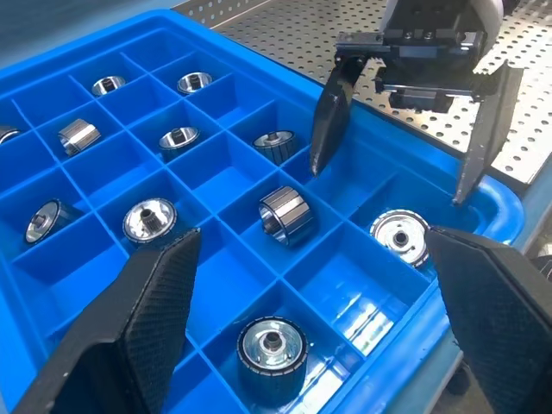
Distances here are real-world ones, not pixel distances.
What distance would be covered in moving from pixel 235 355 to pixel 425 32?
19.6 cm

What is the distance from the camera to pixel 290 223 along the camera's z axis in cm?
20.7

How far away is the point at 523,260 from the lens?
0.234 feet

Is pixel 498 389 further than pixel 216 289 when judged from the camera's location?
No

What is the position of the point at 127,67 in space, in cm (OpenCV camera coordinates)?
(-14.5, -14.0, 32.6)

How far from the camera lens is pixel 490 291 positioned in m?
0.072

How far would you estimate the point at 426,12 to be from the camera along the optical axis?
17.1cm

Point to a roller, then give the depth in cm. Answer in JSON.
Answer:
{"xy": [398, 235], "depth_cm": 20.8}

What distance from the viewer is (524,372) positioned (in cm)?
6.3

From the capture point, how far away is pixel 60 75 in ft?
0.981

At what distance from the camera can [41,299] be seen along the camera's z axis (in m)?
0.189

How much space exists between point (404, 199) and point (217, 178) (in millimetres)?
138

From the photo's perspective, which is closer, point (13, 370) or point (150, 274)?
point (150, 274)

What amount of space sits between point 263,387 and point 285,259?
0.263 feet

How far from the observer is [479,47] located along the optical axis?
16.7 cm

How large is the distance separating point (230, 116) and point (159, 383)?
269mm

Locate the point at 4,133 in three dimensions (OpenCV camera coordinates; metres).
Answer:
(-0.219, -0.063, 0.269)

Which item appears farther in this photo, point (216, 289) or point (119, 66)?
point (119, 66)
